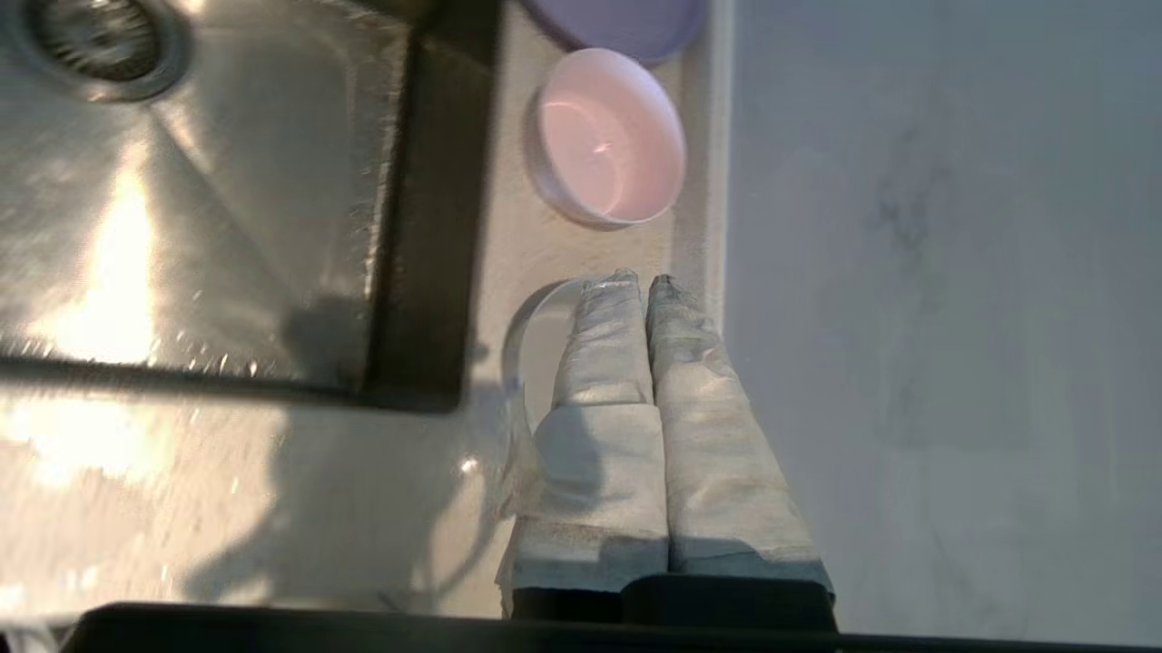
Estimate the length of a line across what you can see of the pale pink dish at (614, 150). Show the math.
Real size: about 12.7 cm
Edge pixels: (589, 49), (633, 223)
Size in pixels = sqrt((633 - 589)^2 + (223 - 49)^2) = 179 px
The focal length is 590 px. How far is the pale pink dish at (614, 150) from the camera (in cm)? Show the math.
Depth = focal length * real size / size in pixels = 590 * 12.7 / 179 = 41.9 cm
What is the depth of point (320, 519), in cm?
31.6
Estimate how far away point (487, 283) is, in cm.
39.7
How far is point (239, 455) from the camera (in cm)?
30.1
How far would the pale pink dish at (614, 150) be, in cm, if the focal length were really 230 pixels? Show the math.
Depth = focal length * real size / size in pixels = 230 * 12.7 / 179 = 16.3 cm
